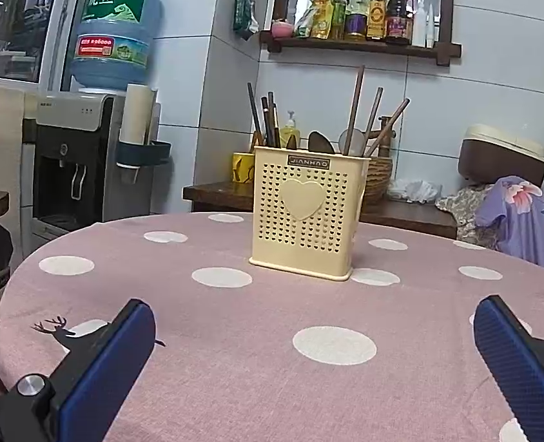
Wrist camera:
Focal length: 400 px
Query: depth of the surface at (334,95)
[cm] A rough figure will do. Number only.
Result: 144
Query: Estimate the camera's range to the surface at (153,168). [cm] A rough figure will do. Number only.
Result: 129
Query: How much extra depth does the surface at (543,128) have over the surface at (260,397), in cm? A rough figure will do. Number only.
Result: 94
